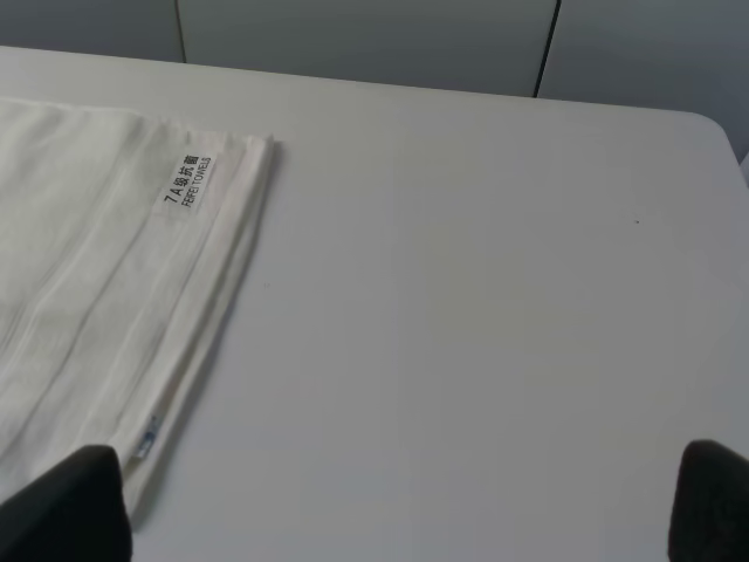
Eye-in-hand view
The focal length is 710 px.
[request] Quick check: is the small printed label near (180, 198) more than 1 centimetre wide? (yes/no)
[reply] Yes
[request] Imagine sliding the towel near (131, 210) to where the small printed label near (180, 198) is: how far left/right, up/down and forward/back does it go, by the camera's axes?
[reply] 3.2 centimetres to the right, then 1.0 centimetres up, then 1.3 centimetres forward
